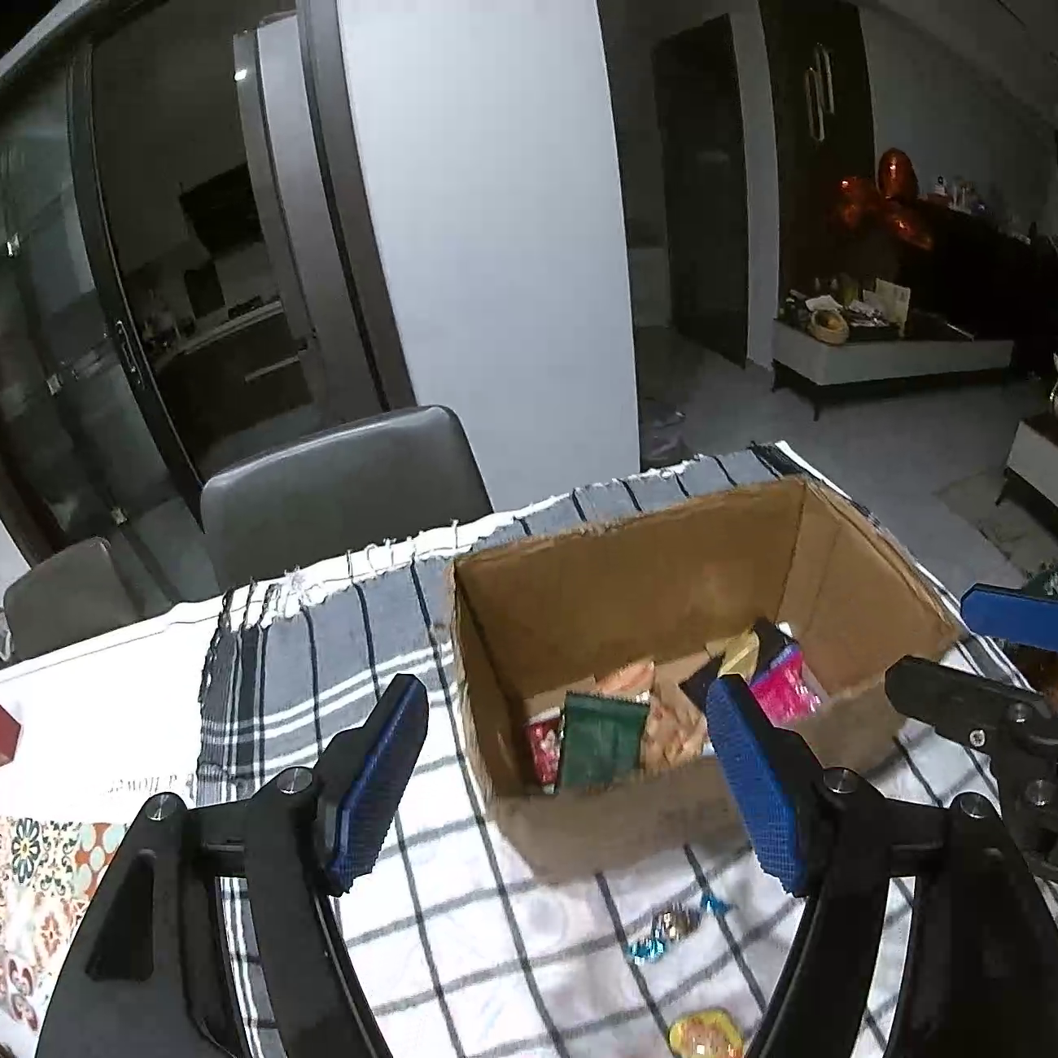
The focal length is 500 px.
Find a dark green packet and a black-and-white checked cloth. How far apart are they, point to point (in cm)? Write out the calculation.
Dark green packet: pixel (602, 729), depth: about 29.1 cm
Black-and-white checked cloth: pixel (480, 960), depth: about 22.3 cm
Difference across the image: about 15.5 cm
Depth difference = 29.1 - 22.3 = 6.8 cm
Total distance = sqrt(difference across the image^2 + depth difference^2) = sqrt(15.5^2 + 6.8^2) = 16.9 cm
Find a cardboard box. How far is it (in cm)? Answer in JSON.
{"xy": [548, 611], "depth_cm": 30.5}
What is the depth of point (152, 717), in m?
0.370
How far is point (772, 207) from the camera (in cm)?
178.9
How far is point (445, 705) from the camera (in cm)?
37.1
